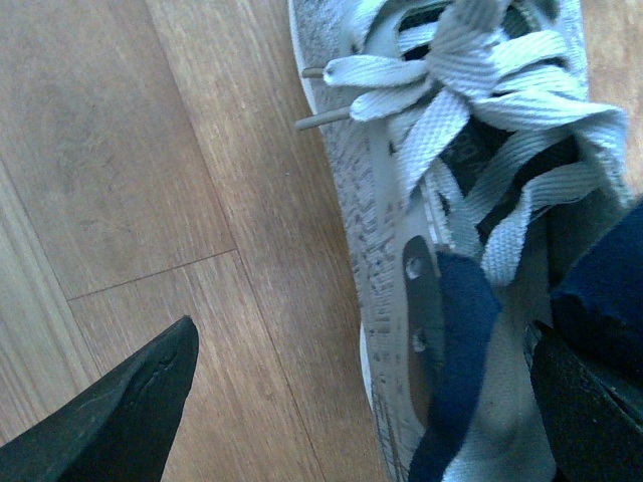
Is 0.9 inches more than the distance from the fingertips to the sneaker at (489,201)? nope
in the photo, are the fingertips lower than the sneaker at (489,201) yep
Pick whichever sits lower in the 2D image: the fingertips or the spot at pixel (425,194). the fingertips
